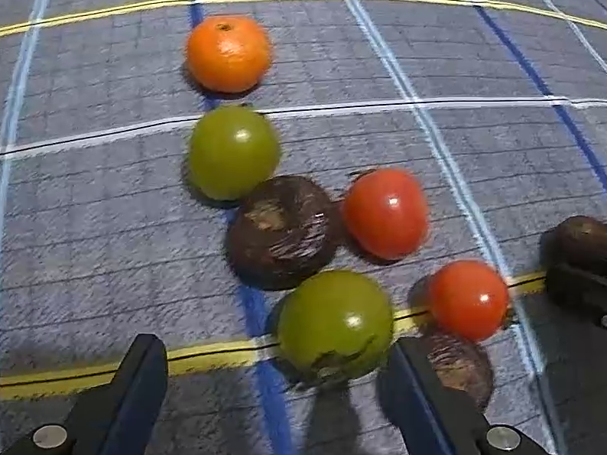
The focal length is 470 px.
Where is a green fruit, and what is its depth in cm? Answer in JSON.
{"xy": [232, 148], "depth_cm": 16.4}
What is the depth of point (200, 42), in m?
0.202
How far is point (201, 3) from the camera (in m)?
0.266
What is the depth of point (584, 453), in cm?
14.0
